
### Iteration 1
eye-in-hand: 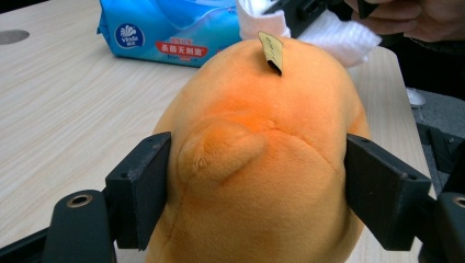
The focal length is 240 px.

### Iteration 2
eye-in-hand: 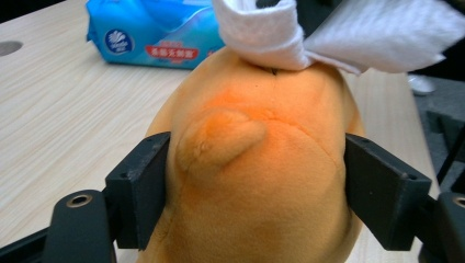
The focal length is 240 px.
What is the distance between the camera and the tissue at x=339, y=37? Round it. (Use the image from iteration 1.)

14 cm

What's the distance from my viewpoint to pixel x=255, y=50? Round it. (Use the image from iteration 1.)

8 cm

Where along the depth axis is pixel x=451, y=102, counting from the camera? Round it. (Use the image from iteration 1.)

146 cm

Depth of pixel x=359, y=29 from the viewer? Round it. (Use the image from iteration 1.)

13 cm

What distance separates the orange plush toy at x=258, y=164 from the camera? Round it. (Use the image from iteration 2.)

6 cm

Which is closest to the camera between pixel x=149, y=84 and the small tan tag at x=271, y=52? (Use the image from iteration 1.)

The small tan tag at x=271, y=52

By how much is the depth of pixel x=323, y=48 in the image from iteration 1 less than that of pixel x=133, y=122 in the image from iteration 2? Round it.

8 cm

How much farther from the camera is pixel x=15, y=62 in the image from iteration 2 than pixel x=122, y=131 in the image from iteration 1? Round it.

9 cm

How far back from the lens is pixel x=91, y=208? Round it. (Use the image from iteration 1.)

6 cm

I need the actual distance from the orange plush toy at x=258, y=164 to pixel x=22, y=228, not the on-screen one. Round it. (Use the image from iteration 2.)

18 cm

